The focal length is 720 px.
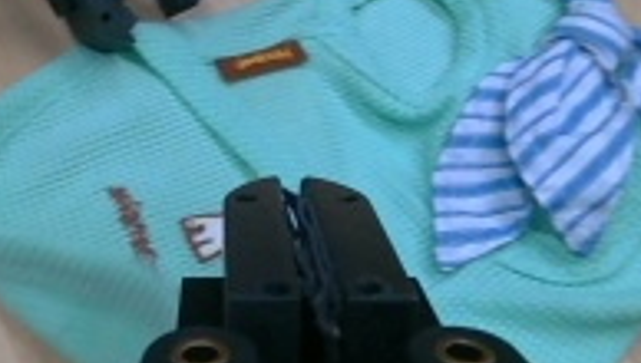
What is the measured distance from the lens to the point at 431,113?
9.34 inches

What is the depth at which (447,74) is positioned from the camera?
10.14 inches

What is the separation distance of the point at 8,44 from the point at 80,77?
31 millimetres

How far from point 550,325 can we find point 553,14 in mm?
112

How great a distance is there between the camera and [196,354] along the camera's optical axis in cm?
7.1

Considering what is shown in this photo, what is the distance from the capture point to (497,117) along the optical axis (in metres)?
0.236

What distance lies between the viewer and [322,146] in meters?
0.230

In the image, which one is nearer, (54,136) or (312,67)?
(54,136)

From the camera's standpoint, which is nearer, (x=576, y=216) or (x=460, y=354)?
(x=460, y=354)

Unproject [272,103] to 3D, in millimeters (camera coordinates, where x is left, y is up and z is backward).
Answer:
(16, 25, -234)

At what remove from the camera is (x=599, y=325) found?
0.709 feet

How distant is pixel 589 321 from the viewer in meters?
0.214

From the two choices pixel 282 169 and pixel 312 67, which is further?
pixel 312 67

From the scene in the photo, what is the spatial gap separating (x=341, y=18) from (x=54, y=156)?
0.371 ft

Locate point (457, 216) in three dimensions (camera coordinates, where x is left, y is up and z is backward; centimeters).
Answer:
(-4.0, -1.0, -22.0)

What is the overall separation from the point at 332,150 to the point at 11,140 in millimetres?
100

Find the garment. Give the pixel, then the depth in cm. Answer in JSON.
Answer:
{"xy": [325, 107], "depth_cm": 23.9}

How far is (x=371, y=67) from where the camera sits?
0.248 metres
